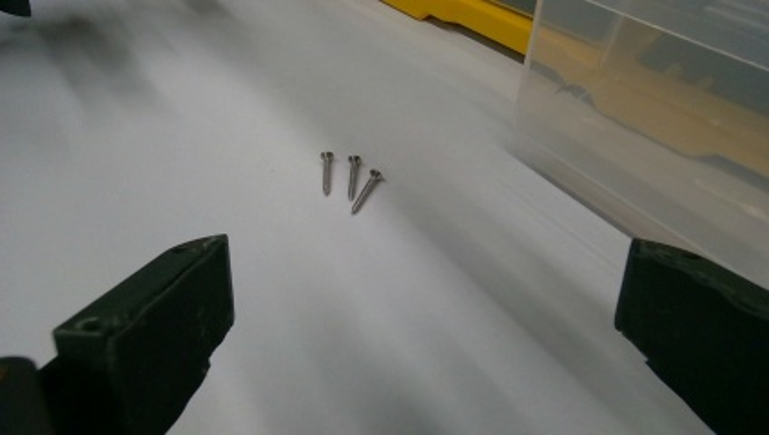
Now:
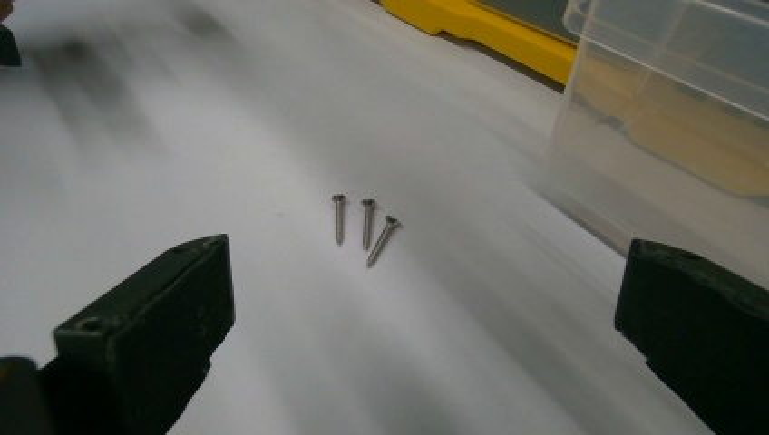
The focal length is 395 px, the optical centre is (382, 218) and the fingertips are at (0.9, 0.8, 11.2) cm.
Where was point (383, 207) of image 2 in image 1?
[367, 164]
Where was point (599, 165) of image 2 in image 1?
[566, 130]
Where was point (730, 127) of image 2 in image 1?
[683, 93]
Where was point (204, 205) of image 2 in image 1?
[201, 164]
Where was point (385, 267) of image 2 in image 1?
[369, 214]
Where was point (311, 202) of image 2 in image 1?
[300, 159]
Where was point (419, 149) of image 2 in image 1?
[403, 115]
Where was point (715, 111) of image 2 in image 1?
[672, 80]
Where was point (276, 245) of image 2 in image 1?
[267, 197]
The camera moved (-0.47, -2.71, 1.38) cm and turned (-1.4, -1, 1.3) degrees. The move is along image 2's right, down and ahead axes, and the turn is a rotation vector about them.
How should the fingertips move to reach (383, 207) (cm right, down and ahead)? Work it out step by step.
Match in image 1: (367, 164)
Lens distortion: small
Corrected for the turn = (367, 164) rotated by (1.4, 1, -1.3) degrees = (373, 154)
Shift in y = 154 − 207 = -53 px
Pixels from centre = 154 − 218 = -64 px
Depth = (focal length × move down − pixels from centre × move ahead) / shift = (395 × (-2.71) − (-64) × 1.38) / (-53) = (-1070.45 − (-88.32)) / (-53) = -982.13 / (-53) = 18.5 cm
Right of the camera = (x − centre x) × depth / focal length = (383 − 382) × 18.5 / 395 = 0.0 cm
Down from the camera = (y − centre y) × depth / focal length = (207 − 218) × 18.5 / 395 = -0.5 cm
Offset = (right, down, depth) − fingertips = (0.0, -0.5, 18.5) − (0.9, 0.8, 11.2) = (-0.9, -1.3, 7.3) cm
Between the fingers? no
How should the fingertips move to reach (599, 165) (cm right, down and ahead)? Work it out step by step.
Match in image 1: (566, 130)
Lens distortion: small
Corrected for the turn = (566, 130) rotated by (1.4, 1, -1.3) degrees = (573, 115)
Shift in y = 115 − 165 = -50 px
Pixels from centre = 115 − 218 = -103 px
Depth = (focal length × move down − pixels from centre × move ahead) / shift = (395 × (-2.71) − (-103) × 1.38) / (-50) = (-1070.45 − (-142.14)) / (-50) = -928.31 / (-50) = 18.6 cm
Right of the camera = (x − centre x) × depth / focal length = (599 − 382) × 18.6 / 395 = 10.2 cm
Down from the camera = (y − centre y) × depth / focal length = (165 − 218) × 18.6 / 395 = -2.5 cm
Offset = (right, down, depth) − fingertips = (10.2, -2.5, 18.6) − (0.9, 0.8, 11.2) = (9.3, -3.3, 7.4) cm
Between the fingers? no
